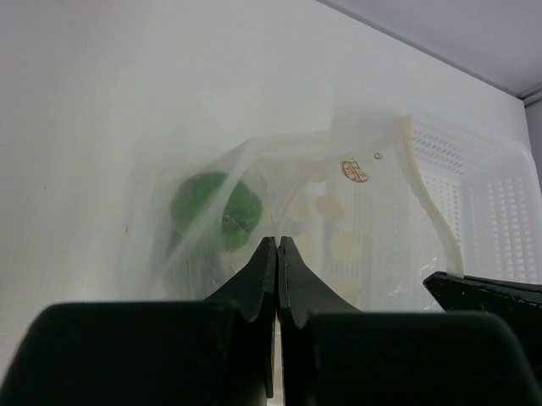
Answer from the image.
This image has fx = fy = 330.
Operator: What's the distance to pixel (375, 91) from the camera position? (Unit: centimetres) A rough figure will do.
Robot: 55 cm
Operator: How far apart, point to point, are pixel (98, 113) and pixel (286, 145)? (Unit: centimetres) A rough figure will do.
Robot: 23 cm
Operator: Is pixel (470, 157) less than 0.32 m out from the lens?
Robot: nope
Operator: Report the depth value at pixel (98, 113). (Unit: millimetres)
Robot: 363 mm
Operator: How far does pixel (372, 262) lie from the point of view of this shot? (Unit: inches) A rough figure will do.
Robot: 18 in
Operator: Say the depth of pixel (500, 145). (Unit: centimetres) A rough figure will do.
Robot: 50 cm
